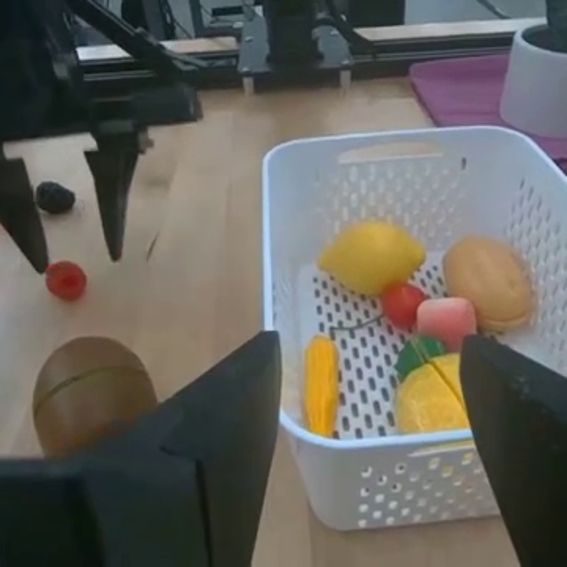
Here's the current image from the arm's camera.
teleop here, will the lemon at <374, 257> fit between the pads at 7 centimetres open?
yes
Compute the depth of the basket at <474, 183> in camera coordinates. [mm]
about 311 millimetres
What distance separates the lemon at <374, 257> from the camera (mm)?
about 295 millimetres
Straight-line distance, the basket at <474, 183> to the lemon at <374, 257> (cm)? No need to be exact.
about 8 centimetres
